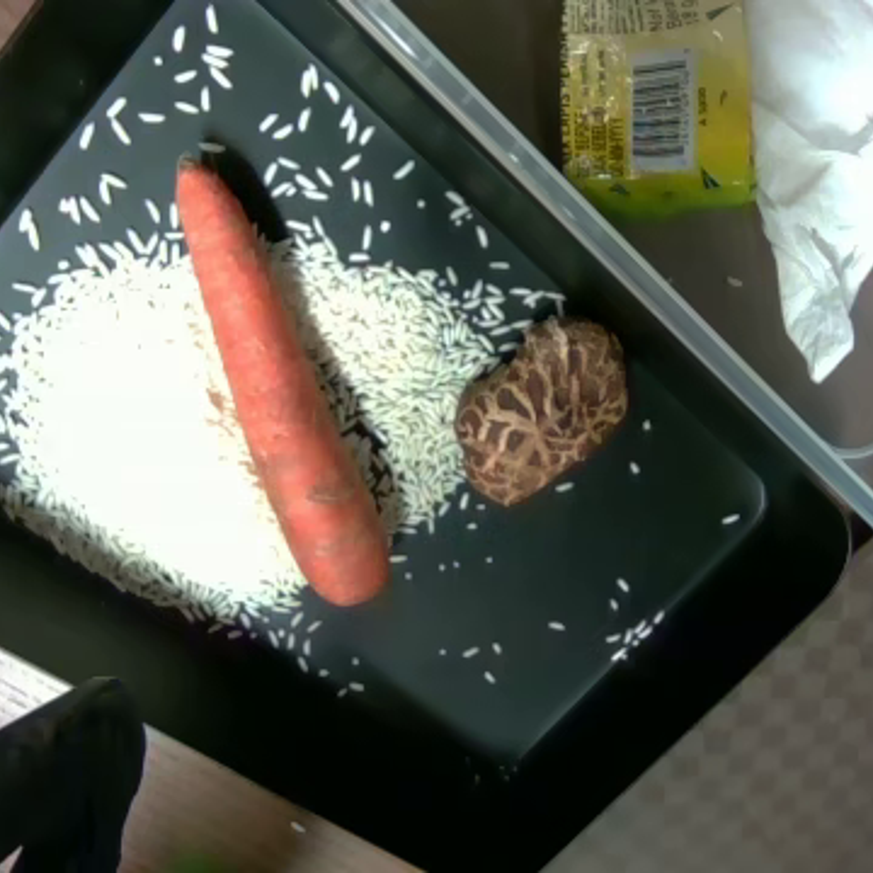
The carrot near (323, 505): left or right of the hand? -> Left
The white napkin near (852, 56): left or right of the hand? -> Right
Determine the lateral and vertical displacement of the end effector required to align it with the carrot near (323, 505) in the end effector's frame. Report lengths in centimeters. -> 5.5 cm to the left, 4.7 cm down
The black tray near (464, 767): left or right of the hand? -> Left
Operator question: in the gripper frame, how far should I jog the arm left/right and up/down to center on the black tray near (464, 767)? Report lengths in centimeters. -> 1.9 cm to the left, 18.0 cm down
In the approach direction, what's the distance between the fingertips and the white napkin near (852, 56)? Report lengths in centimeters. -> 17.2 cm
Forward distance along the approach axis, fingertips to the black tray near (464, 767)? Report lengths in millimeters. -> 150 mm
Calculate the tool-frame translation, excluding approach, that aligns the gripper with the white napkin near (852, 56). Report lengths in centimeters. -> 9.4 cm to the right, 7.2 cm up
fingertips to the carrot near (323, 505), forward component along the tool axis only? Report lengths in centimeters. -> 12.7 cm
